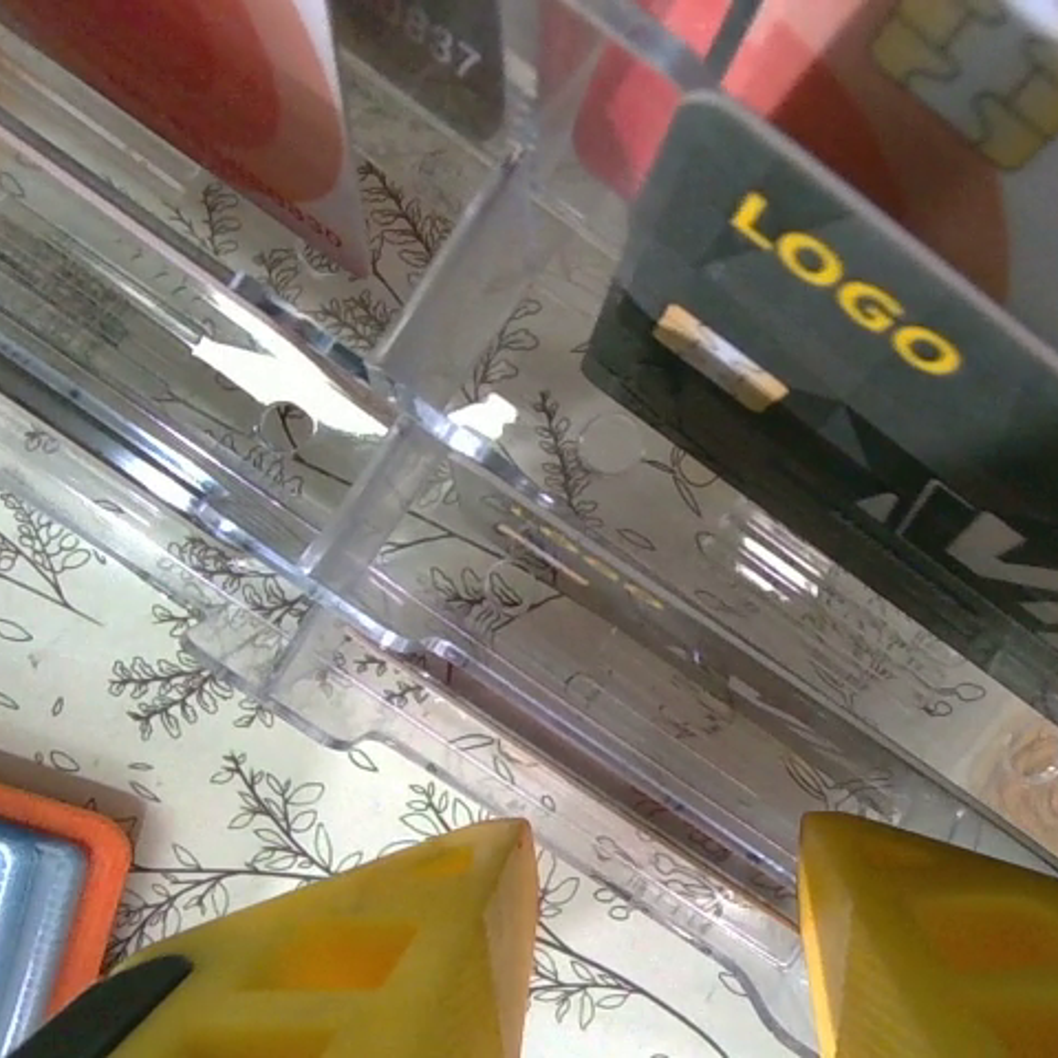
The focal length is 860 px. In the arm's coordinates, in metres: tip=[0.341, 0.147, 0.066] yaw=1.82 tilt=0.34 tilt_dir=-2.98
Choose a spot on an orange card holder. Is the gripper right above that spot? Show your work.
Orange card holder: at (102, 873)
Going straight down, the gripper lands at: (653, 709)
Gap right in the picture ≈ -0.090 m
Gap up in the picture ≈ -0.022 m
Picture right, in the arm's axes = (cos(yaw), sin(yaw)) = (cos(1.82), sin(1.82)) = (-0.247, 0.969)
Picture up, in the arm's axes = (-sin(yaw), cos(yaw)) = (-0.969, -0.247)
Move = gap right × picture right + gap up × picture up = -0.090 × (-0.247, 0.969) + (-0.022) × (-0.969, -0.247) = (0.044, -0.082) m
Target = tip + move = (0.341, 0.147) + (0.044, -0.082) = (0.385, 0.065) m
Length of the move = √(0.044² + (-0.082)²) = 0.093 m
Lined up (within 0.02 m)? 0.093 ≥ 0.02, so no
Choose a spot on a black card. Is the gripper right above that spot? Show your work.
Black card: at (893, 441)
Going straight down, the gripper lands at: (653, 709)
Gap right in the picture ≈ 0.015 m
Gap up in the picture ≈ 0.045 m
Picture right, in the arm's axes = (cos(yaw), sin(yaw)) = (cos(1.82), sin(1.82)) = (-0.247, 0.969)
Picture up, in the arm's axes = (-sin(yaw), cos(yaw)) = (-0.969, -0.247)
Move = gap right × picture right + gap up × picture up = 0.015 × (-0.247, 0.969) + 0.045 × (-0.969, -0.247) = (-0.047, 0.003) m
Target = tip + move = (0.341, 0.147) + (-0.047, 0.003) = (0.294, 0.150) m
Length of the move = √((-0.047)² + 0.003²) = 0.047 m
Lined up (within 0.02 m)? 0.047 ≥ 0.02, so no
